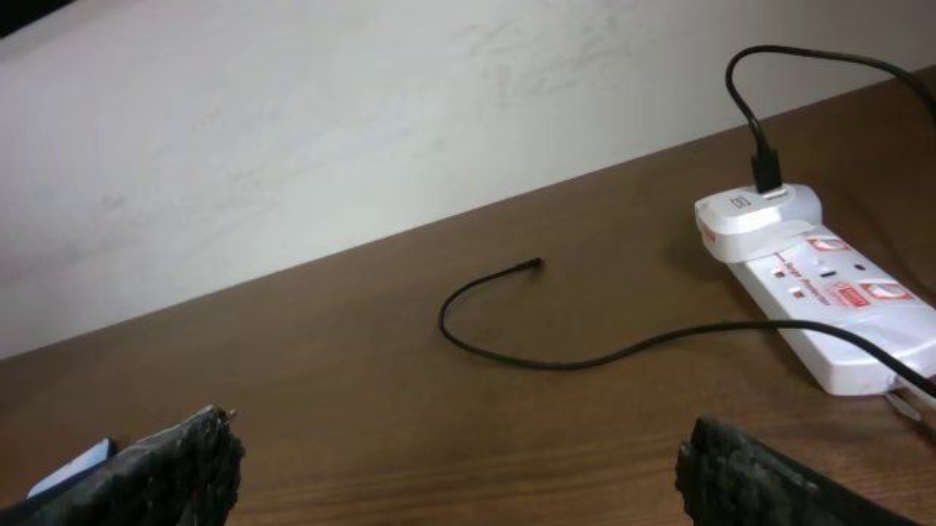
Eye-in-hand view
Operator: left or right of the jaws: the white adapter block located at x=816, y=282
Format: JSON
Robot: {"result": "right"}
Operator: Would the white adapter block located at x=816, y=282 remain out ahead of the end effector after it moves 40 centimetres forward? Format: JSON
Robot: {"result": false}
